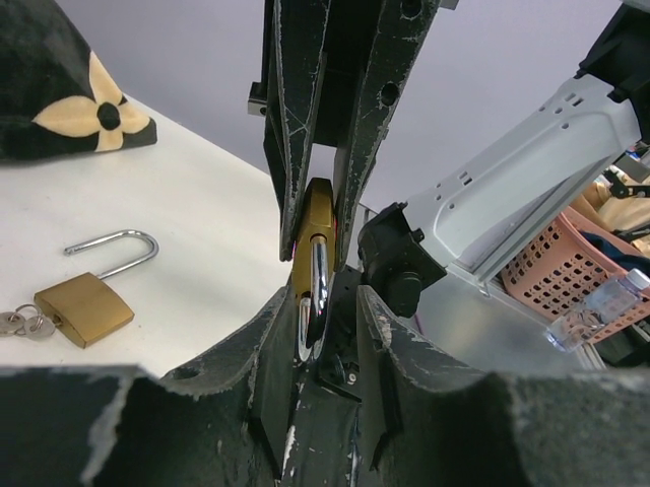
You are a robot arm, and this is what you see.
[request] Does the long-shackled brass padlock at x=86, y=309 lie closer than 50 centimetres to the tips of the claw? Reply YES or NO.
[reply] YES.
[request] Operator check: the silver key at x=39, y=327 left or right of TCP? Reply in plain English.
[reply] Going by the photo, left.
